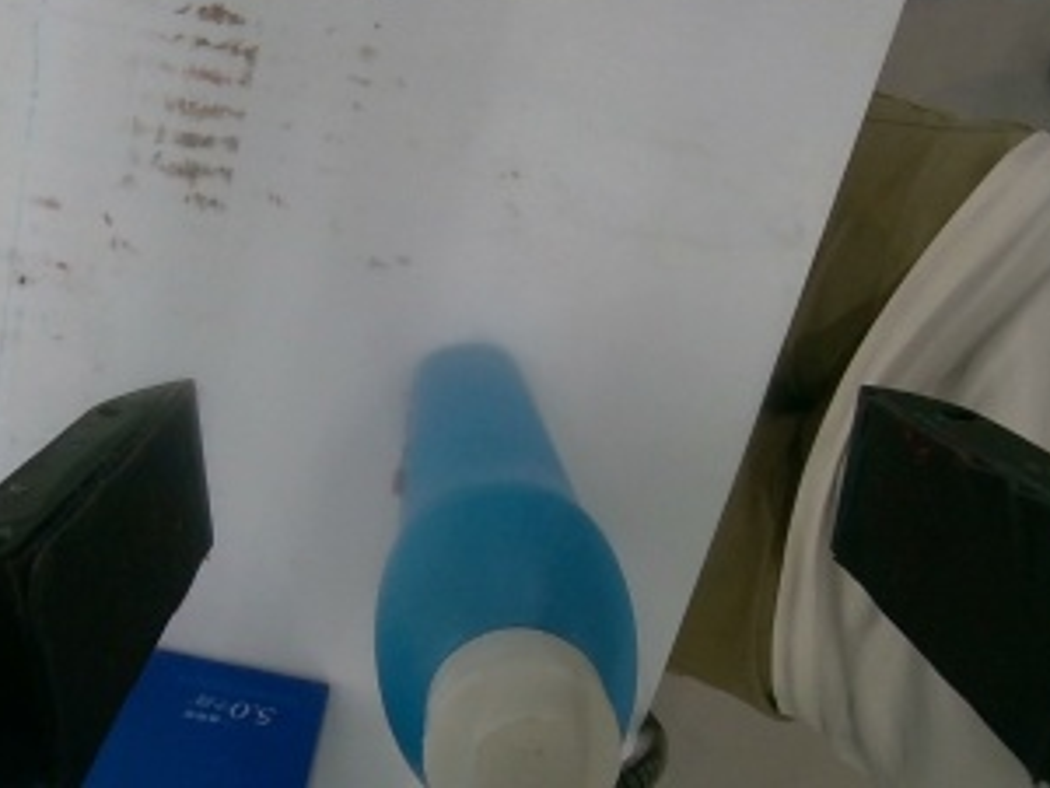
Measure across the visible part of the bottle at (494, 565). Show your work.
True span ~ 4.5 cm
Opposite edges: (386, 565), (617, 565)
Span in the image = 617 - 386 = 231 px
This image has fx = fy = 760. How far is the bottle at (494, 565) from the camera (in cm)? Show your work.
Distance = focal length * true span / span in the image = 760 * 4.5 / 231 = 14.8 cm
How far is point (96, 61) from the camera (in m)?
0.275
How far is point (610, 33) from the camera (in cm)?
27.6
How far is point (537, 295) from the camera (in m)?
0.295
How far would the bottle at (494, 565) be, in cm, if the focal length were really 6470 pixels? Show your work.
Distance = focal length * true span / span in the image = 6470 * 4.5 / 231 = 126.0 cm
